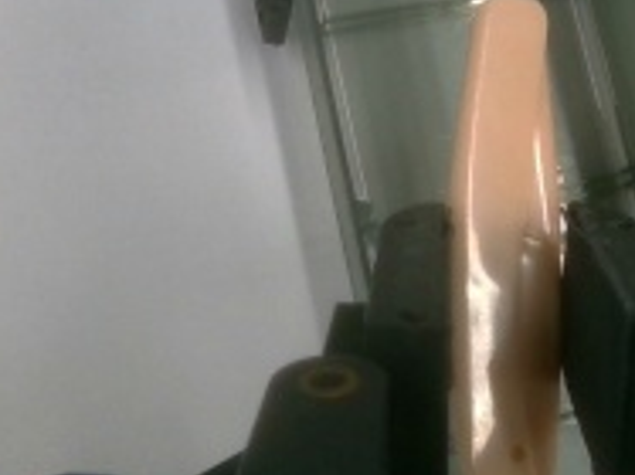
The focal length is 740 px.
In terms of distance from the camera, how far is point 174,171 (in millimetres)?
167

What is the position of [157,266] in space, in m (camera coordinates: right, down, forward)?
(-0.033, 0.006, 0.166)

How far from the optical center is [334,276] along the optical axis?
6.42 inches

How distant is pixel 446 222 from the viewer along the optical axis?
3.49 inches

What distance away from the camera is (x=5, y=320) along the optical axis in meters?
0.168

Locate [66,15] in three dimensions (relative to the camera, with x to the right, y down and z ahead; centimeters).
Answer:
(-5.5, -4.9, 17.2)

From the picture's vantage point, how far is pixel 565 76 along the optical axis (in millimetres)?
161

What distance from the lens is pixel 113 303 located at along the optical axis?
6.54 inches

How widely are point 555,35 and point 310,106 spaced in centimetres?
5.8

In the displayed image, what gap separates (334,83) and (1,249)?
7.9cm

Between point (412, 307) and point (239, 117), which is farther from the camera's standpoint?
point (239, 117)

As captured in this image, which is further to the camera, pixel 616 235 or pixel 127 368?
pixel 127 368

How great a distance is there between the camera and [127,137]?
0.554 ft

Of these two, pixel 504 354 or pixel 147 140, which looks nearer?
pixel 504 354

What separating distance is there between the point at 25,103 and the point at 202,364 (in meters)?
0.069

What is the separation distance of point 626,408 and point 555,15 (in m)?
0.116

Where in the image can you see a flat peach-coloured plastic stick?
[504,232]

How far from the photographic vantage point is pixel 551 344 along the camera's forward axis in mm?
88
